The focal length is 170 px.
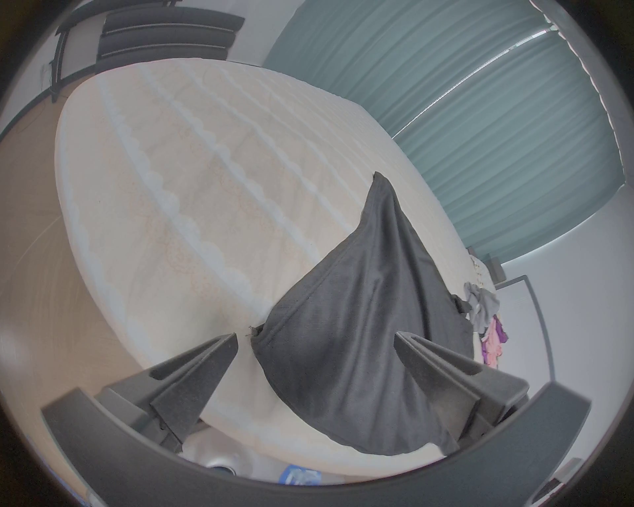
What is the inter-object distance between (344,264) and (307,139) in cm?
22.7

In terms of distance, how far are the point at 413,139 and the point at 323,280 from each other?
5.344 ft

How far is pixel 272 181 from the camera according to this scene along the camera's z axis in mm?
180

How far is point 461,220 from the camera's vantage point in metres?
1.304

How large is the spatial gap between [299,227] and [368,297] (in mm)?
110

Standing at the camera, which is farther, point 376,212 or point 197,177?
point 376,212

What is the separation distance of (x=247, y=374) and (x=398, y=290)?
0.213 meters

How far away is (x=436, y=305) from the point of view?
0.302 m

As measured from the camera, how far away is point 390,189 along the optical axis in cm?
35.0

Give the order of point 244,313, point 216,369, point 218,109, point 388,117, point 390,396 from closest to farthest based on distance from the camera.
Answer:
1. point 216,369
2. point 244,313
3. point 390,396
4. point 218,109
5. point 388,117

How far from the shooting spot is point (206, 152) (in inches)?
5.58

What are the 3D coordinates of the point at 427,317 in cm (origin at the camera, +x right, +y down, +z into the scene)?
(19.6, 11.3, 25.8)

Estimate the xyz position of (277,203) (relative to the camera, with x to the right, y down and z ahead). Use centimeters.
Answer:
(-4.0, -5.2, 17.2)

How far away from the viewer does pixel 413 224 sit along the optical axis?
405 mm

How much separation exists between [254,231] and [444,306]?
42.3 cm

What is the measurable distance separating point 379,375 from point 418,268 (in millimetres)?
214

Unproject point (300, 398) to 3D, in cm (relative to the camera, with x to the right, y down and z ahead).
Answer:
(-1.2, 11.0, 10.5)

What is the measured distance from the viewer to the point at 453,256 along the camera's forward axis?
630 millimetres

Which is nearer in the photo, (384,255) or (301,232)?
(301,232)

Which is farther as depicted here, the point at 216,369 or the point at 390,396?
the point at 390,396

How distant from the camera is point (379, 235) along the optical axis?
0.253m

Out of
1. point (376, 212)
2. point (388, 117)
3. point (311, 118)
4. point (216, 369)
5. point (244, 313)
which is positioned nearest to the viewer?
point (216, 369)

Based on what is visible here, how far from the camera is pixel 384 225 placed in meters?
0.278
